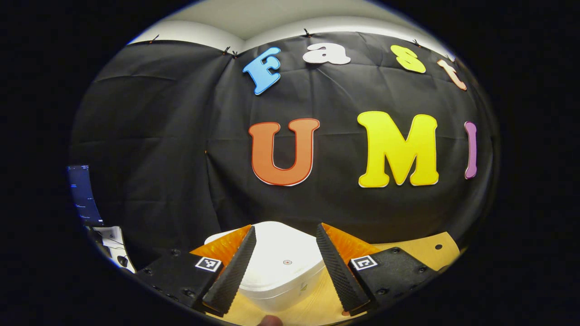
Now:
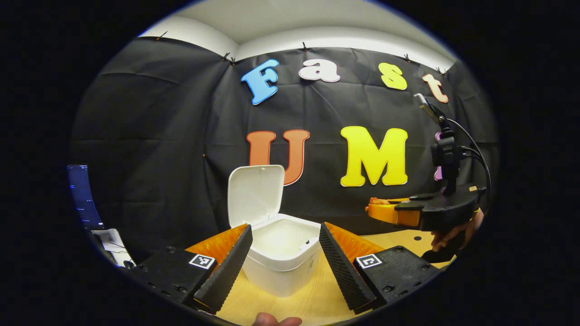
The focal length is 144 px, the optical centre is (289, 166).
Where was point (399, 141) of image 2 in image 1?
[429, 130]
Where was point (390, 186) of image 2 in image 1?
[419, 187]
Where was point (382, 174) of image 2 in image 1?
[410, 172]
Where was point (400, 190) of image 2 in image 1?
[430, 192]
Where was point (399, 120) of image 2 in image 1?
[425, 105]
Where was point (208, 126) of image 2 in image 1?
[210, 121]
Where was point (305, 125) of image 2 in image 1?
[314, 113]
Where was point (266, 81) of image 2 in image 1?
[268, 69]
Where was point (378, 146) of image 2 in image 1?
[404, 136]
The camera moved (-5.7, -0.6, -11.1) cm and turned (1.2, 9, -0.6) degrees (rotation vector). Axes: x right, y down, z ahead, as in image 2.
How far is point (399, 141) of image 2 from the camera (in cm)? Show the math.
Match in image 1: (429, 130)
Lens distortion: too large to triangulate
Estimated depth ≈ 51.7 cm
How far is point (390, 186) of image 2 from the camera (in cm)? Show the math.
Match in image 1: (419, 187)
Lens distortion: too large to triangulate
Estimated depth ≈ 53.5 cm
